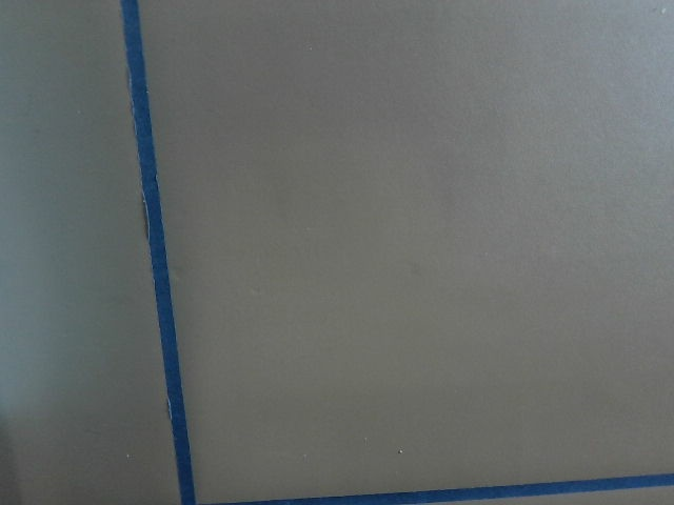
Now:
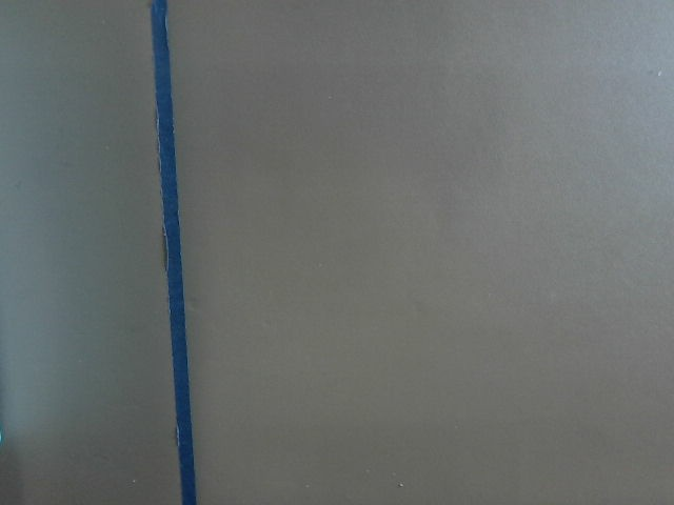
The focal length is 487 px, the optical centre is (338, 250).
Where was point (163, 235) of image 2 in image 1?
[143, 202]
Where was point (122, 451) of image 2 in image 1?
[114, 426]
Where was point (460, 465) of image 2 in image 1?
[461, 430]
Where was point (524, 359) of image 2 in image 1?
[525, 319]
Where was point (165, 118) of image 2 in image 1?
[138, 77]
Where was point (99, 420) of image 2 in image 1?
[88, 395]
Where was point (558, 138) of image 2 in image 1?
[556, 84]
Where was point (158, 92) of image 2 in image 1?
[129, 49]
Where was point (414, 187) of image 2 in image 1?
[404, 142]
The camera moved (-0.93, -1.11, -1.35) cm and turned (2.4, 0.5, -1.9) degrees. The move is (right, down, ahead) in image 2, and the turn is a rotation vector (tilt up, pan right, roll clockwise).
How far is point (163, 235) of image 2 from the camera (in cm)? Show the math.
Match in image 1: (143, 202)
Lens distortion: small
With the camera's turn undone = (143, 202) rotated by (-2.4, -0.5, 1.9) degrees = (140, 216)
Shift in x = 140 − 163 = -23 px
Pixels from centre = 140 − 338 = -198 px
Depth = (focal length × move right − pixels from centre × move ahead) ÷ shift = (487 × (-0.93) − (-198) × (-1.35)) ÷ (-23) = (-452.91 − 267.3) ÷ (-23) = -720.21 ÷ (-23) = 31.3 cm
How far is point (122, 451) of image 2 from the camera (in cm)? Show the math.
Match in image 1: (114, 426)
Lens distortion: small
With the camera's turn undone = (114, 426) rotated by (-2.4, -0.5, 1.9) degrees = (99, 442)
Shift in x = 99 − 122 = -23 px
Pixels from centre = 99 − 338 = -239 px
Depth = (focal length × move right − pixels from centre × move ahead) ÷ shift = (487 × (-0.93) − (-239) × (-1.35)) ÷ (-23) = (-452.91 − 322.65) ÷ (-23) = -775.56 ÷ (-23) = 33.7 cm
